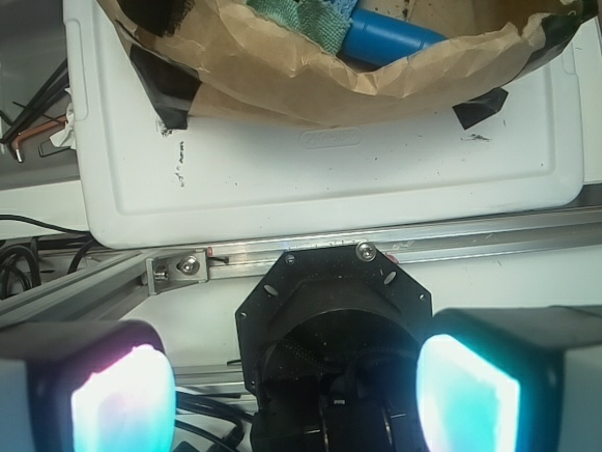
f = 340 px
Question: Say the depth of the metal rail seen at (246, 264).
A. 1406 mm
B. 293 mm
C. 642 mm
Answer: B

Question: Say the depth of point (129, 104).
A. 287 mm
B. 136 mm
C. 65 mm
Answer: A

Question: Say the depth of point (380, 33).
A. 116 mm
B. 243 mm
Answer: B

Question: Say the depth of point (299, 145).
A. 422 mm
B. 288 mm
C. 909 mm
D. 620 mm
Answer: B

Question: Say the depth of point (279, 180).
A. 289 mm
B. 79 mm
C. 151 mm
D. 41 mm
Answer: A

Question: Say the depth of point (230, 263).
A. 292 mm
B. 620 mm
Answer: A

